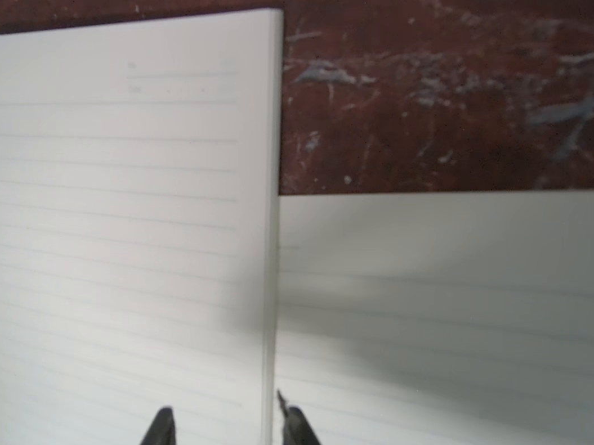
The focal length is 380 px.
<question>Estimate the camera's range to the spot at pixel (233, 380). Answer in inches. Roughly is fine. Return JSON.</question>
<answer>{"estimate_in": 5}</answer>
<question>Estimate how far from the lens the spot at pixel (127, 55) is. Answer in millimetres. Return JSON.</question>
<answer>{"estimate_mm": 109}</answer>
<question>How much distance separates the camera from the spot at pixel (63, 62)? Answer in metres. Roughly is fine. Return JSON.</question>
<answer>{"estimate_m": 0.11}</answer>
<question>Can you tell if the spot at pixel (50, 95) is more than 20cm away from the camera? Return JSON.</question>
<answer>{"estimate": false}</answer>
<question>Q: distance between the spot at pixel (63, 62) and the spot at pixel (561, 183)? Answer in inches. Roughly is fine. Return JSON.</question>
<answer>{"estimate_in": 6}</answer>
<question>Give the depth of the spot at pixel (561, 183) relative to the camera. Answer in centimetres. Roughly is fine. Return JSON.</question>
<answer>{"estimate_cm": 10}</answer>
